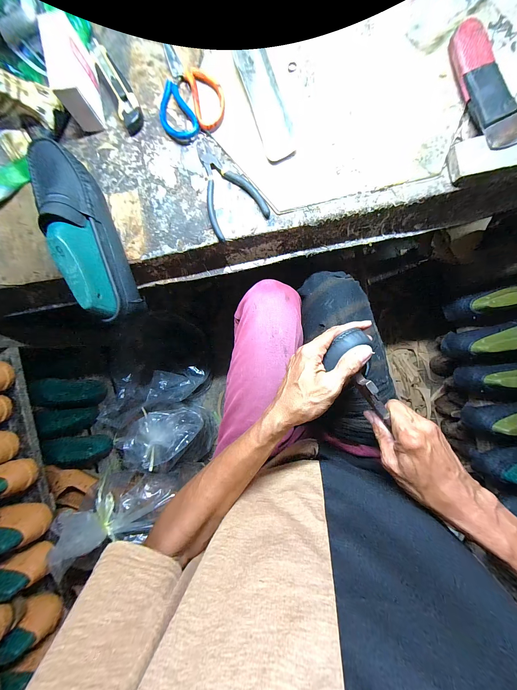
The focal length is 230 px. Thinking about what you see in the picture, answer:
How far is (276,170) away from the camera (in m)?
0.37

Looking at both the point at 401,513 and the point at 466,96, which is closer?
the point at 401,513

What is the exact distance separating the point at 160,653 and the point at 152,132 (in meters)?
0.63

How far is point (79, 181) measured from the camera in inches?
13.34

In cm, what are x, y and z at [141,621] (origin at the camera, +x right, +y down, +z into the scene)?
(-10.9, 25.5, 21.4)

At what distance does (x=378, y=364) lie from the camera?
0.40 meters

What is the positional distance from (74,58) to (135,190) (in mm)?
165

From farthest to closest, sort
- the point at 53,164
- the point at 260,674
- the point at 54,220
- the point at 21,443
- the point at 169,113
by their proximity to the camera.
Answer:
the point at 21,443
the point at 169,113
the point at 53,164
the point at 54,220
the point at 260,674

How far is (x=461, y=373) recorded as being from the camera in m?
0.65

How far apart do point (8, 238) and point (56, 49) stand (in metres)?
0.29

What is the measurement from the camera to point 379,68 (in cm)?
34.8

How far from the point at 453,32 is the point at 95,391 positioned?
1.16 metres

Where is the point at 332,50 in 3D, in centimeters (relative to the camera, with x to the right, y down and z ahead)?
(11.1, -44.5, 35.0)

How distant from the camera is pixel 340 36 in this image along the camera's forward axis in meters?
0.35

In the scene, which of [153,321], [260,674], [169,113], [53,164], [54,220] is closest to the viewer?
[260,674]

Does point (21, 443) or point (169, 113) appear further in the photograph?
point (21, 443)

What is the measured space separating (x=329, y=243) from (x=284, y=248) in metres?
0.08

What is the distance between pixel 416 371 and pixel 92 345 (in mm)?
1175

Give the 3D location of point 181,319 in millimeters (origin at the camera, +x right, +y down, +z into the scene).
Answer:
(-316, -104, 950)

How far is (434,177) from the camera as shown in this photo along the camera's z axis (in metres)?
0.35

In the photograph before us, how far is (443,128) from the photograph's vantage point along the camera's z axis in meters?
0.34

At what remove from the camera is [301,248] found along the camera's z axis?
42.0 cm

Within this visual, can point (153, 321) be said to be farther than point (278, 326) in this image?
Yes
